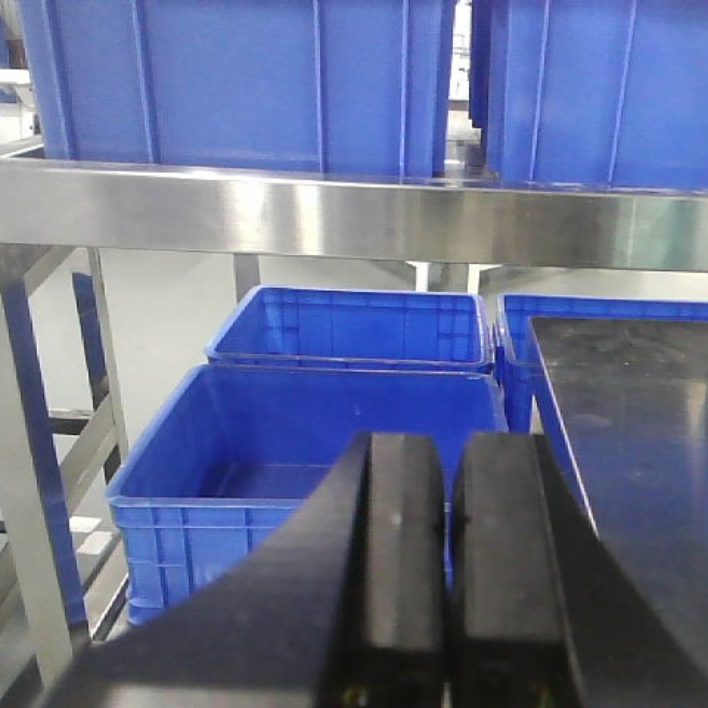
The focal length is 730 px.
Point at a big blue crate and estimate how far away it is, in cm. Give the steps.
Pixel: (291, 84)
Edge pixels: (36, 88), (447, 88)
Size in pixels = 447 − 36 = 411 px
Physical size ≈ 32.0 cm
Depth = focal length × physical size / size in pixels = 730 × 32.0 / 411 = 56.8 cm
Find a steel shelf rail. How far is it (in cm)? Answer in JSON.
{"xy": [36, 207], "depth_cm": 54.5}
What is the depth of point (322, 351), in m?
1.37
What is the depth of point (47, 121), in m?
0.58
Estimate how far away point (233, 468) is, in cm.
106.3
